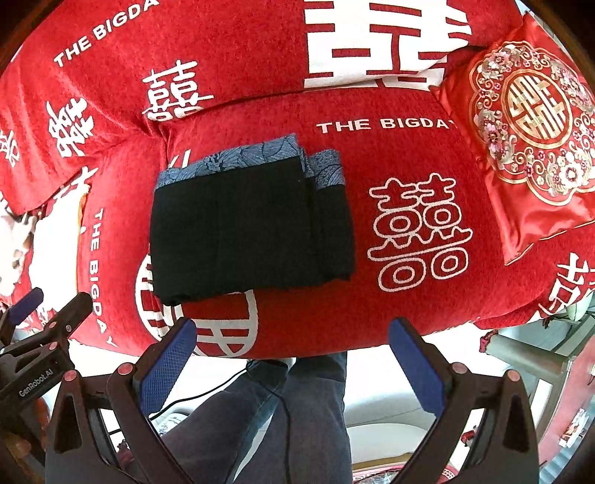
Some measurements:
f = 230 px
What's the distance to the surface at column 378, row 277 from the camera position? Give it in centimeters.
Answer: I'd say 30.7 centimeters.
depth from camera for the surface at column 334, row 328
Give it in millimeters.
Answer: Maybe 320 millimeters.
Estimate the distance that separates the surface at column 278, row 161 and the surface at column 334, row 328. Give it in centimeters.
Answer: About 24.1 centimeters.
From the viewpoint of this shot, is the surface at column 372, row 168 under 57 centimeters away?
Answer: Yes
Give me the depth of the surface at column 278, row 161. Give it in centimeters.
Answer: I'd say 26.6 centimeters.
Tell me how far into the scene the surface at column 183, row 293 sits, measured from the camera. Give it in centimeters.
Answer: It's 28.5 centimeters away.
